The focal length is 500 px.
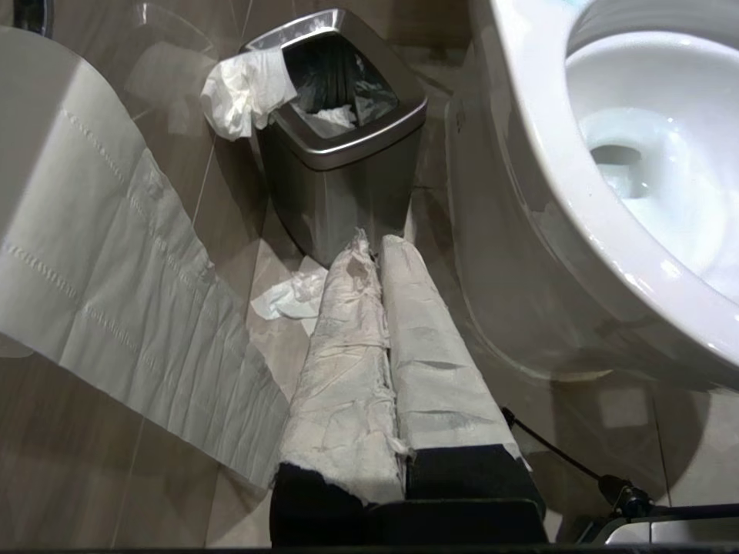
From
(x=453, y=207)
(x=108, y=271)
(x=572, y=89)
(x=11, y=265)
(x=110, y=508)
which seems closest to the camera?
(x=11, y=265)

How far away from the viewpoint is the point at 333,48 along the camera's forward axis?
68.7cm

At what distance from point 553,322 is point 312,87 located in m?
0.476

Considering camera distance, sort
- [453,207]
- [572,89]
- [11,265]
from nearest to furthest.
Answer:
[11,265]
[572,89]
[453,207]

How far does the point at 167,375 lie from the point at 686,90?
631 millimetres

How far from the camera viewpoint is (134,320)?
8.51 inches

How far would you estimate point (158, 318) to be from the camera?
0.792 feet

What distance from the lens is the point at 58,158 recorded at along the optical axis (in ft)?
0.521

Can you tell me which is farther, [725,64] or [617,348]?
[725,64]

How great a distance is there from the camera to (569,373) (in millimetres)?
732

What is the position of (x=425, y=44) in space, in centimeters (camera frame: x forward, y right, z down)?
(108.5, 11.6, -49.8)

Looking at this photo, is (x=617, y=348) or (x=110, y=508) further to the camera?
(x=617, y=348)

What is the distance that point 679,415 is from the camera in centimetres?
73.0

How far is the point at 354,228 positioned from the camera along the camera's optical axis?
73.0 cm

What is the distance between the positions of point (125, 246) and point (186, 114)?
342mm

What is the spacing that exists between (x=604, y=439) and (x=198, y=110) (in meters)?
0.678

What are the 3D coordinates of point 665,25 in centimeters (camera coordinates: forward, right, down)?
(55.8, 31.3, -26.8)

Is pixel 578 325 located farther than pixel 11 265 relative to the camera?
Yes

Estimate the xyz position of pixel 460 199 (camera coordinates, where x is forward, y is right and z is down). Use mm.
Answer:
(846, 148, -127)

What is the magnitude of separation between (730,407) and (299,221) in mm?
671

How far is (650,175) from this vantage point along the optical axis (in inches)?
25.11

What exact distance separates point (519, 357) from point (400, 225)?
275 mm

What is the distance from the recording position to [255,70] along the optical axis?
585 millimetres
